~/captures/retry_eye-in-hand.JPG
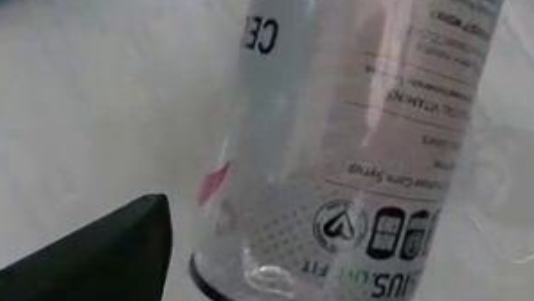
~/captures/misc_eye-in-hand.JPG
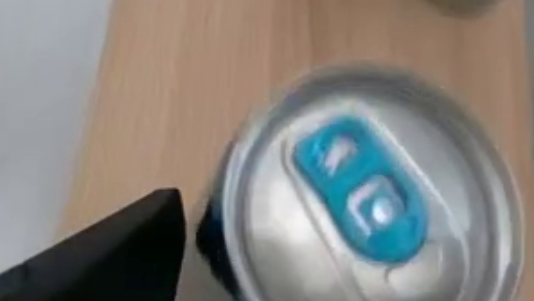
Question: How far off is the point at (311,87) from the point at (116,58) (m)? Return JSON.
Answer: {"answer_m": 0.149}

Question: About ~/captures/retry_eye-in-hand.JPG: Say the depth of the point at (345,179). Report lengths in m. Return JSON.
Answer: {"answer_m": 0.116}

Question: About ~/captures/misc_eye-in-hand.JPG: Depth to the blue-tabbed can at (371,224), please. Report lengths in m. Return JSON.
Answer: {"answer_m": 0.093}

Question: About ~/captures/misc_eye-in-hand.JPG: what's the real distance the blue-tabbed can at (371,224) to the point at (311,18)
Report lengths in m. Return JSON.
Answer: {"answer_m": 0.178}

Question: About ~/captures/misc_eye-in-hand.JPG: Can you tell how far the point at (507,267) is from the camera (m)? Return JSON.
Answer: {"answer_m": 0.095}

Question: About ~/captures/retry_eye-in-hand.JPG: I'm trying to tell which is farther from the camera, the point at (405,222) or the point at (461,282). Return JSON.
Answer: {"answer": "point at (461,282)"}

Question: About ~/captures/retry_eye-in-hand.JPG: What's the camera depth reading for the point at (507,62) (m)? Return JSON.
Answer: {"answer_m": 0.167}

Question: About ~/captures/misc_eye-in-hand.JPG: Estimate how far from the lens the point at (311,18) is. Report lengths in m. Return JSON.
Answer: {"answer_m": 0.256}

